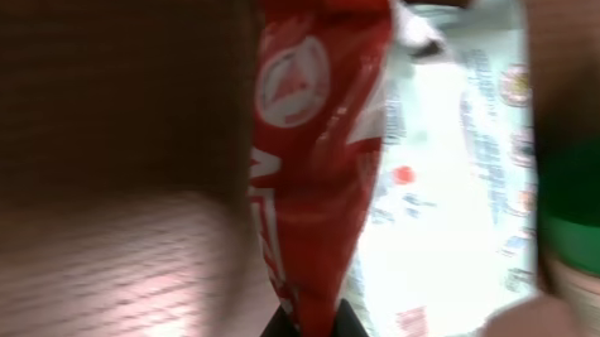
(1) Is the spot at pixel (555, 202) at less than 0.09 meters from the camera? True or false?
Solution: False
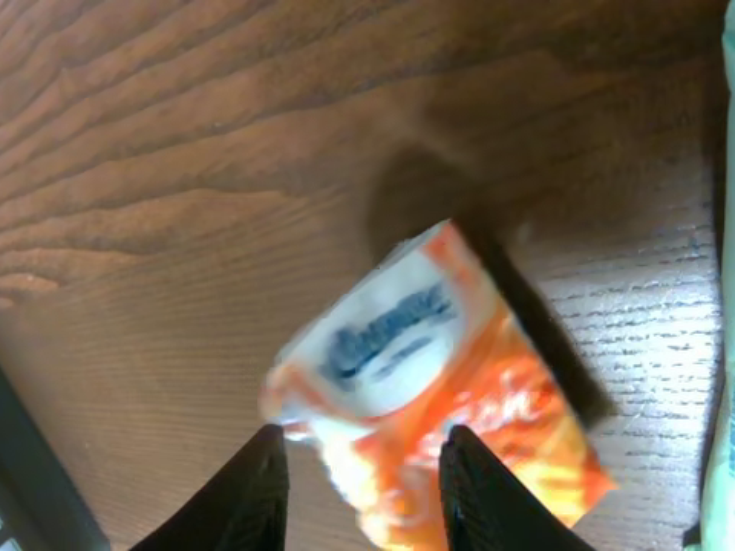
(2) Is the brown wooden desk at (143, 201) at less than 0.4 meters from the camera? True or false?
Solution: True
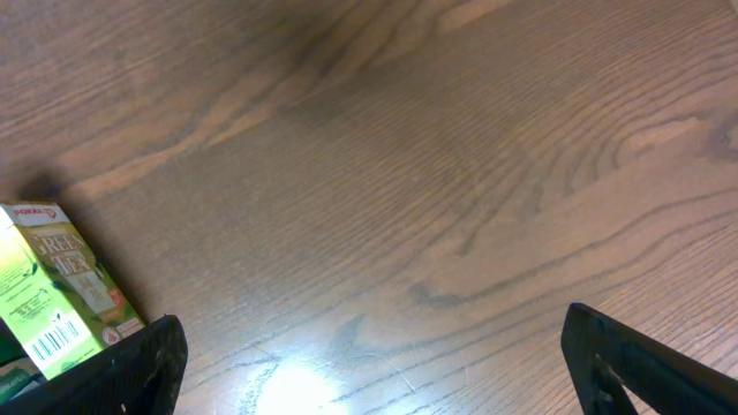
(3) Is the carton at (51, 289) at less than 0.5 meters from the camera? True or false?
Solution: True
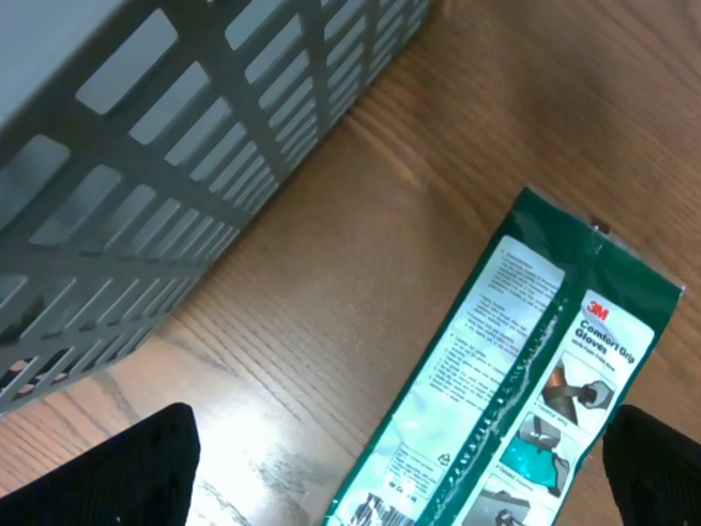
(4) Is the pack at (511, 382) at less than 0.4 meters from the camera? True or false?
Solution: True
